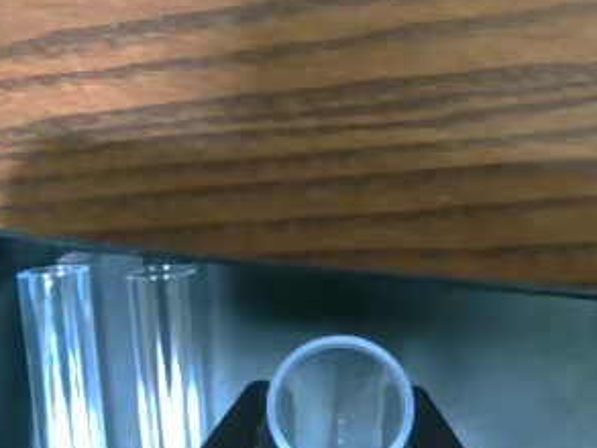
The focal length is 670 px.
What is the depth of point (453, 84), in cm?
16.2
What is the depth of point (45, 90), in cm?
17.5
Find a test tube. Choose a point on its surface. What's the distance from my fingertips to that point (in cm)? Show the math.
Where the fingertips would meet: at (337, 421), depth ≈ 9.9 cm
Test tube: at (56, 290), depth ≈ 16.8 cm
Ahead = object depth − fingertip depth = 16.8 − 9.9 = 6.9 cm
Right of the fingertips ≈ -7.1 cm
Down from the fingertips ≈ -1.2 cm
Distance = √(ahead² + right² + down²) = √(6.9² + (-7.1)² + (-1.2)²) = 10.0 cm
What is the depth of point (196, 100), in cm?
17.0
